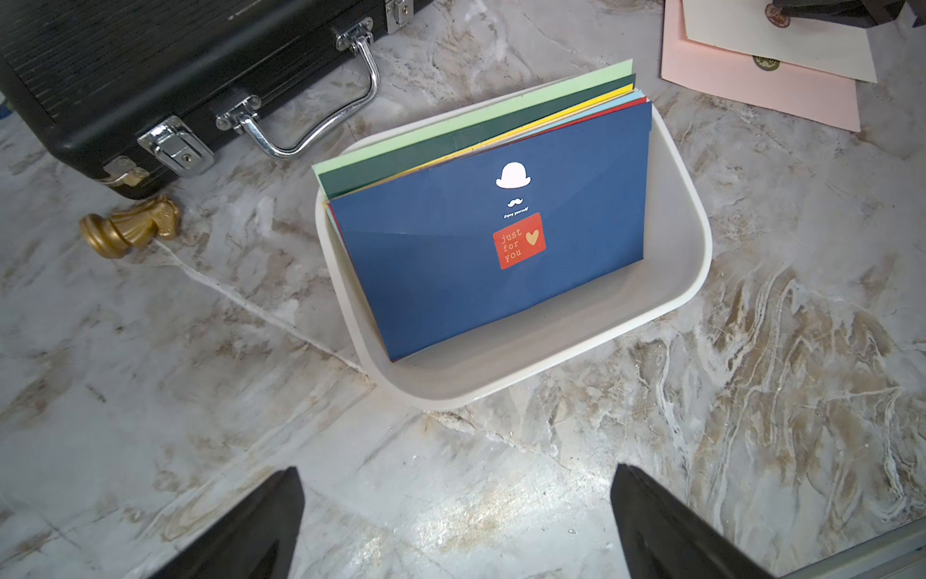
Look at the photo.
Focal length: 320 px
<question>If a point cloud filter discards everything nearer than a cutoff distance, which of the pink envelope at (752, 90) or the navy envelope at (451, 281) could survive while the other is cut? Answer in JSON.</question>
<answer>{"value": "the pink envelope"}</answer>
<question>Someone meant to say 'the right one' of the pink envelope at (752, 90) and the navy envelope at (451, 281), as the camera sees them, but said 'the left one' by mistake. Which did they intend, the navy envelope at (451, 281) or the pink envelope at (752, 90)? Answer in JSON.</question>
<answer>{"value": "the pink envelope"}</answer>
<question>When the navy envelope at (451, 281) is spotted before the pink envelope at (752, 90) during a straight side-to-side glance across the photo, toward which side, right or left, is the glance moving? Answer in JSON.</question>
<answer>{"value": "right"}</answer>
